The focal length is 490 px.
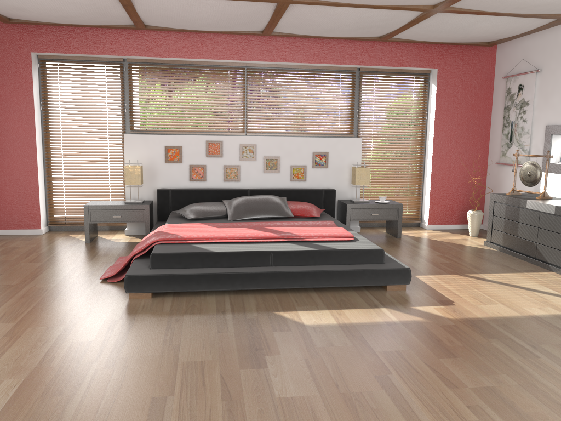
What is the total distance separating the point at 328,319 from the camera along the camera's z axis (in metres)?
3.22

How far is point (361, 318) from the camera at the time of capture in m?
3.25

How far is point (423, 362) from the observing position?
262 cm

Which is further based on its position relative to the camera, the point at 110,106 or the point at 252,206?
the point at 110,106

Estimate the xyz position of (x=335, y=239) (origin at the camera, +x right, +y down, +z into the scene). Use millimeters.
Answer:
(472, 251, 4161)

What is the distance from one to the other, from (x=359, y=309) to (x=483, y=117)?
417 cm

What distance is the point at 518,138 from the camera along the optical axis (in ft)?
19.2

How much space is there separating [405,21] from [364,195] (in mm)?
2388

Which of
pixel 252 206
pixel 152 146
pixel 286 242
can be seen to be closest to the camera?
pixel 286 242

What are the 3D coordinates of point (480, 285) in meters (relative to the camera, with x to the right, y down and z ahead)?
(1.66, 0.62, 4.04)

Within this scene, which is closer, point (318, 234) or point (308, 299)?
point (308, 299)

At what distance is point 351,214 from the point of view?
19.0 ft

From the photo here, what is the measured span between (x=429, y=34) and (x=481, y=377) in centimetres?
407

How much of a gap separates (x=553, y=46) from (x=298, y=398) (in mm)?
4968

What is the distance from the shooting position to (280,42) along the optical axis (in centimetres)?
590

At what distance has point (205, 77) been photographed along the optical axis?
6.06 metres

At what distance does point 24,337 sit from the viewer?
2852 mm

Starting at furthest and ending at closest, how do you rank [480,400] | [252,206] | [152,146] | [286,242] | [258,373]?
[152,146] → [252,206] → [286,242] → [258,373] → [480,400]

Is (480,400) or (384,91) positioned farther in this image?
(384,91)

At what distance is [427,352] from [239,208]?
114 inches

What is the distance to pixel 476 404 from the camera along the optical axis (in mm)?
2200

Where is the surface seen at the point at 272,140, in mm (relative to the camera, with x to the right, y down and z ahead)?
(-104, -857, 5961)

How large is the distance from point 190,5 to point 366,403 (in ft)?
12.0
